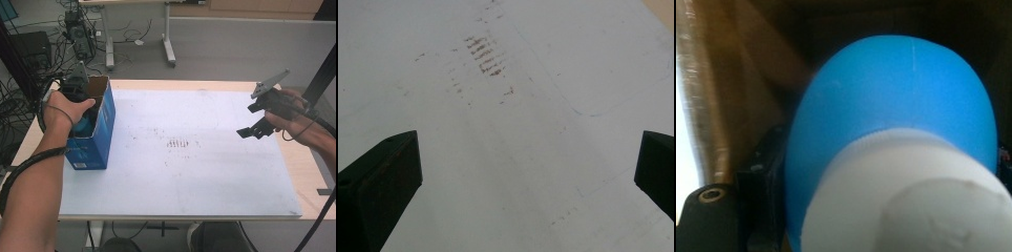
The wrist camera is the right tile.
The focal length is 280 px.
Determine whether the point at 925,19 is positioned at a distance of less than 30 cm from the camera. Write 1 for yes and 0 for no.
1

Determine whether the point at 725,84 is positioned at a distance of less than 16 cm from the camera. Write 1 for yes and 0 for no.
1

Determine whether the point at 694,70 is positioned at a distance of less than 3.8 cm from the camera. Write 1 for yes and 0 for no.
0

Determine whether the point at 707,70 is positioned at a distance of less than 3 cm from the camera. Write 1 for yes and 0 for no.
0

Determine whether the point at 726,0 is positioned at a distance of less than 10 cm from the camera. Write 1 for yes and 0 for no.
1

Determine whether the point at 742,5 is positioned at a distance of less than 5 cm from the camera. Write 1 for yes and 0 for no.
0

